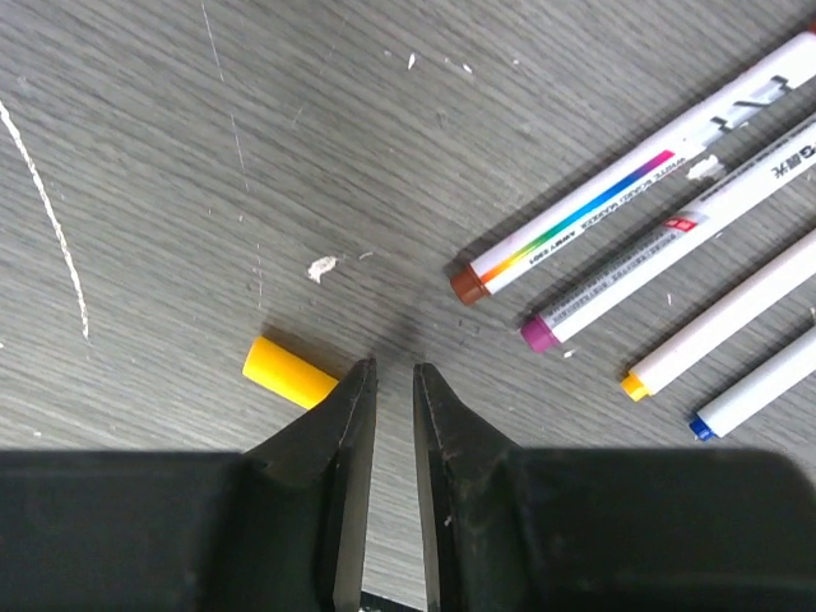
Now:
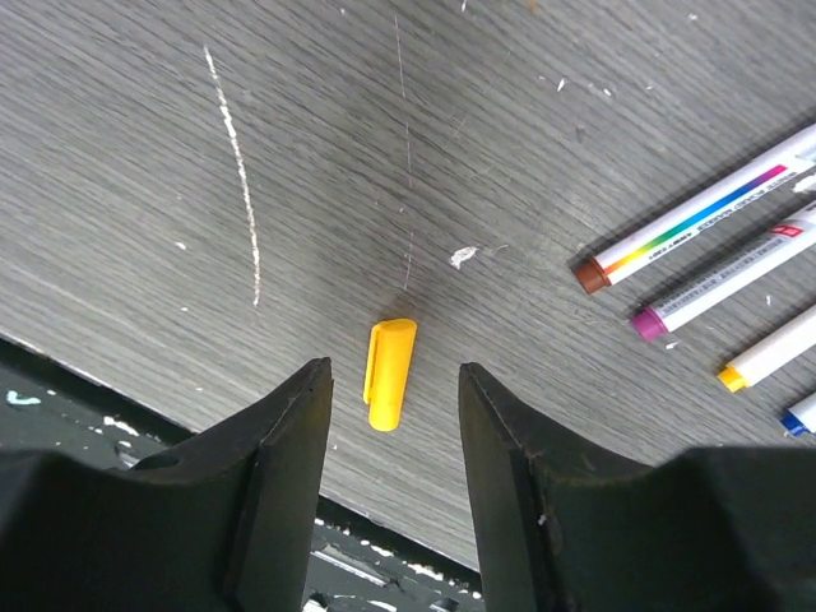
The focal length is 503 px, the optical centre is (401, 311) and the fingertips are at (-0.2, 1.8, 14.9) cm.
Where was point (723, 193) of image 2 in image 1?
[607, 184]
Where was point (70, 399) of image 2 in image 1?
out of view
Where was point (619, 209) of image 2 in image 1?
[495, 206]
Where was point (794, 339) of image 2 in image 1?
[699, 339]
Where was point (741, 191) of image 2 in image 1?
[626, 182]
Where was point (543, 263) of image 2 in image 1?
[416, 271]
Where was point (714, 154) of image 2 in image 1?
[598, 139]
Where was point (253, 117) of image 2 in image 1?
[37, 112]
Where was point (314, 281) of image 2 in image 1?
[151, 305]
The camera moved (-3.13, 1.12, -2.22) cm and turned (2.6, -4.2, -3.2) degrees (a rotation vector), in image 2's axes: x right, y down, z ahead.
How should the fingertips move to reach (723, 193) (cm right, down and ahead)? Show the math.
Match in image 1: (607, 184)
Lens distortion: small
With the camera's turn undone = (607, 184) rotated by (-2.6, 4.2, 3.2) degrees = (656, 217)
Disparity in x = 656 - 723 = -67 px
Pixels from centre = 656 - 401 = 255 px
Depth = (focal length · move right - pixels from centre · move ahead) / disparity = (503 · (-3.13) - 255 · (-2.22)) / (-67) = (-1574.39 - (-566.1)) / (-67) = -1008.29 / (-67) = 15.0 cm
Right of the camera ≈ 9.8 cm
Down from the camera ≈ -3.6 cm
From the fingertips = (right, down, depth) - fingertips = (9.8, -3.6, 15.0) - (-0.2, 1.8, 14.9) = (10.0, -5.4, 0.1) cm
If I closed now, would that point be between the fingertips? no
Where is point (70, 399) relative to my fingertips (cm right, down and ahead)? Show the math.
Match in image 1: out of view, so can't triangulate
Depth ≈ 19.2 cm
Right of the camera ≈ -12.8 cm
Down from the camera ≈ 3.4 cm
From the fingertips = (right, down, depth) - fingertips = (-12.8, 3.4, 19.2) - (-0.2, 1.8, 14.9) = (-12.6, 1.6, 4.3) cm
If I closed now, would that point be between the fingertips? no
